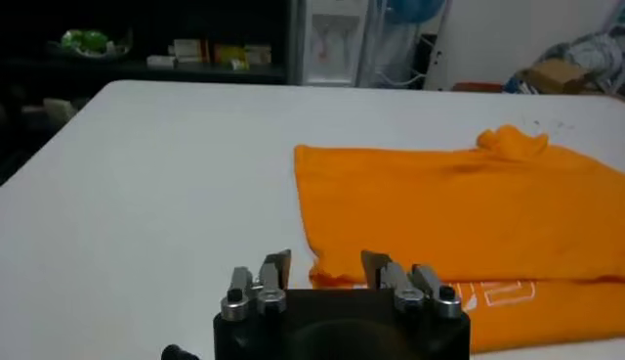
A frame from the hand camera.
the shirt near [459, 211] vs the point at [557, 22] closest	the shirt near [459, 211]
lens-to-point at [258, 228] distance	14 inches
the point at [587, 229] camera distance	16 inches
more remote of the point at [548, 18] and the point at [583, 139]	the point at [548, 18]
